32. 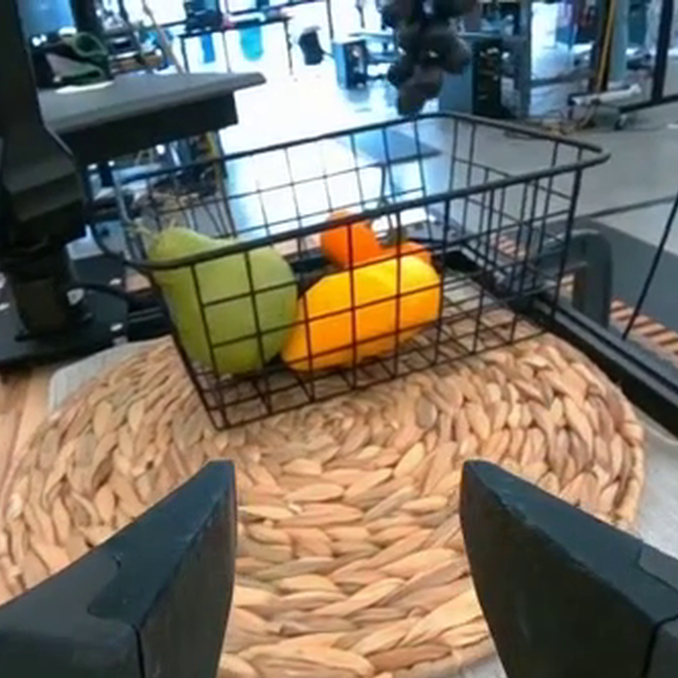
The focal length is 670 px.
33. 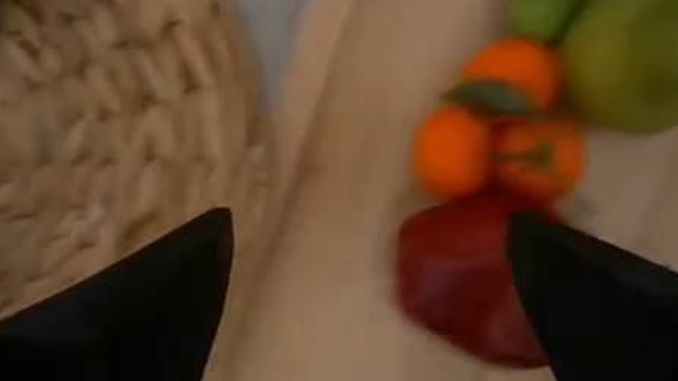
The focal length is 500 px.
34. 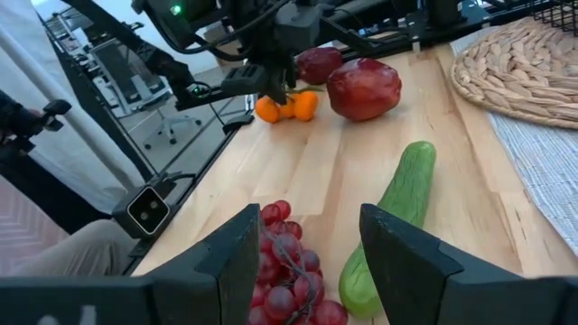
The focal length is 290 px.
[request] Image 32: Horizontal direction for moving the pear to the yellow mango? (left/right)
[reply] right
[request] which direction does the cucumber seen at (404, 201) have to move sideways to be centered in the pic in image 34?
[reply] left
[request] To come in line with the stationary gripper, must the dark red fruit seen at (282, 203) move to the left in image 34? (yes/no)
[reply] no
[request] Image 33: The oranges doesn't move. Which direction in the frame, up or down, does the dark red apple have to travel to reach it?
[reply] up
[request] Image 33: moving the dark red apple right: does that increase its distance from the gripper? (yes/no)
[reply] yes
